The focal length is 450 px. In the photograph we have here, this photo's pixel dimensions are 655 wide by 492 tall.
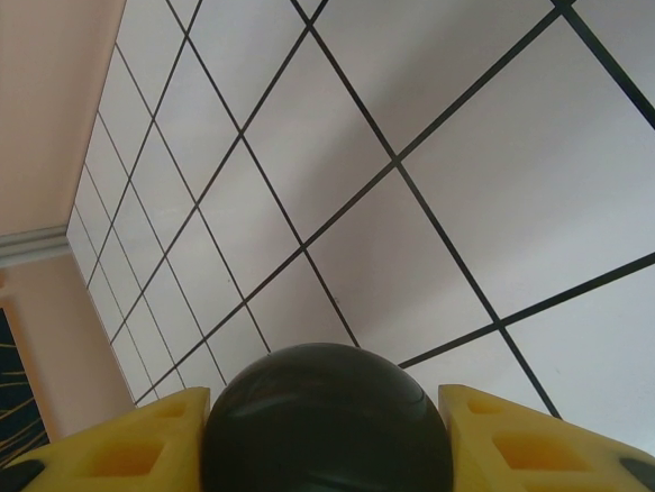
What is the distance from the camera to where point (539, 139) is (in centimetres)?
19.0

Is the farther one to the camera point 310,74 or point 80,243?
point 80,243

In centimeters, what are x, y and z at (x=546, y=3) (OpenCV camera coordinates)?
(8.7, -9.6, 17.7)

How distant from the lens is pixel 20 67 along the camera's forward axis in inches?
17.88

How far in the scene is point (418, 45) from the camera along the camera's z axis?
21.9 centimetres

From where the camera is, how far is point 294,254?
0.32 metres

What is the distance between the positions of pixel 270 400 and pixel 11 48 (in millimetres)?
516

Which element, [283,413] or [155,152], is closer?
[283,413]

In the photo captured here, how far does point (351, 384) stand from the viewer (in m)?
0.08

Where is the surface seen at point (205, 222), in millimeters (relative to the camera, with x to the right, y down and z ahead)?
(-111, -21, 399)

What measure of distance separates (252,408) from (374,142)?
19.6 centimetres

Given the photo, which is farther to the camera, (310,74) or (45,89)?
(45,89)

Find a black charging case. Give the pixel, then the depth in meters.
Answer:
(326,435), 0.076 meters

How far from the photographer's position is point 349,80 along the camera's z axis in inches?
9.95

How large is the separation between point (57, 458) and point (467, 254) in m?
0.20

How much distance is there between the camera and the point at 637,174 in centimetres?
16.9

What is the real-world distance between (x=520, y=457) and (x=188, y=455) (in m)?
0.05

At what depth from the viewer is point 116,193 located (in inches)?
20.86
